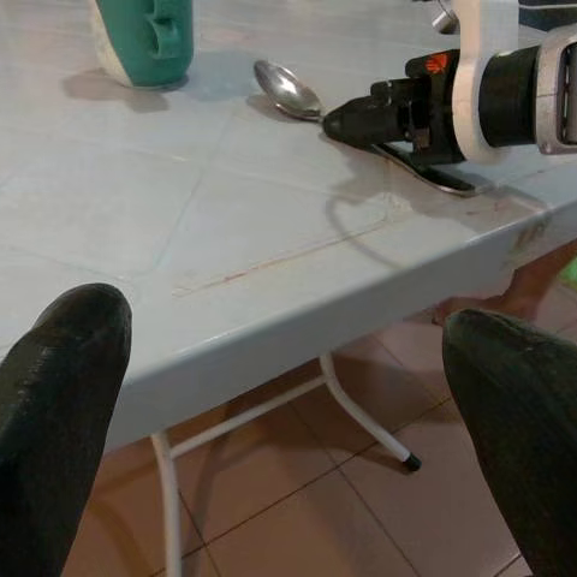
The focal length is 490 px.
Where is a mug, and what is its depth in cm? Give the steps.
Pixel: (147, 42)
Edges: (95, 43), (194, 43)
Size in the image = 194 − 95 = 99 px
Real size ≈ 7.4 cm
Distance from the camera = focal length × real size / size in the image = 490 × 7.4 / 99 = 36.6 cm
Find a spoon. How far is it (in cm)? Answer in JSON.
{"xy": [286, 88], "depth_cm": 35.3}
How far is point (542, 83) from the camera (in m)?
0.213
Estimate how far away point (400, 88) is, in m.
0.261
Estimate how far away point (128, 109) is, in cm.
35.5
